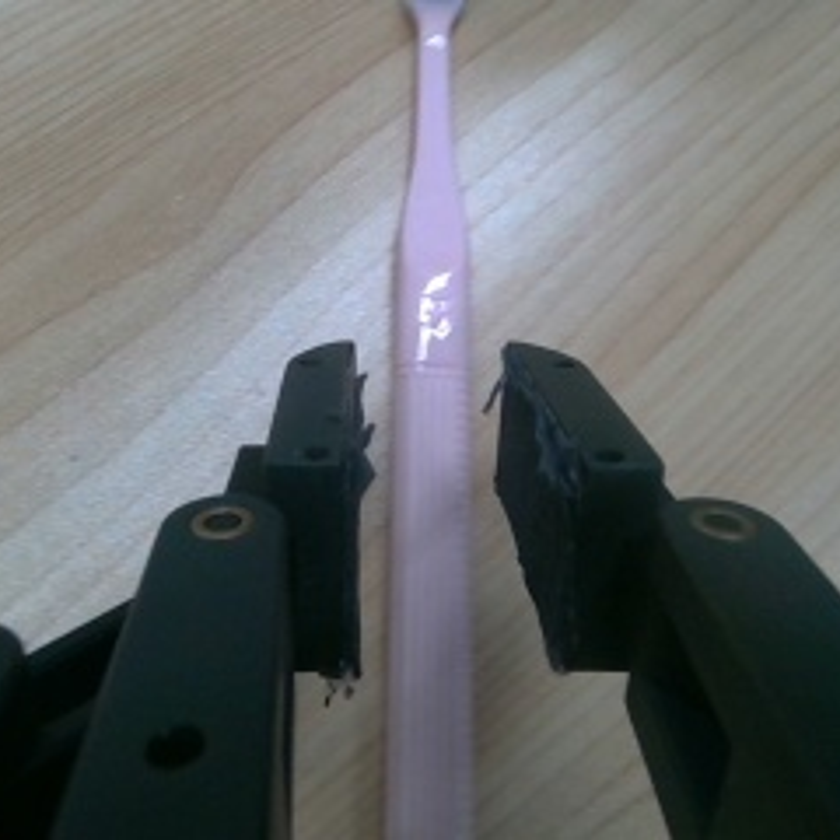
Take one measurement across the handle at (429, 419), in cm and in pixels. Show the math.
Real size ≈ 1.3 cm
Endpoints: (393, 419), (467, 419)
Size in the image = 467 - 393 = 74 px
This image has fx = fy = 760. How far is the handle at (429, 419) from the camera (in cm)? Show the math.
Distance = focal length * real size / size in the image = 760 * 1.3 / 74 = 13.4 cm
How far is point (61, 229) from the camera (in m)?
0.13
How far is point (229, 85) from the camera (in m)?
0.14
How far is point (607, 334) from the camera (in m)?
0.14
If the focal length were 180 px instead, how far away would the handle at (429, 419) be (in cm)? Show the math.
Distance = focal length * real size / size in the image = 180 * 1.3 / 74 = 3.2 cm
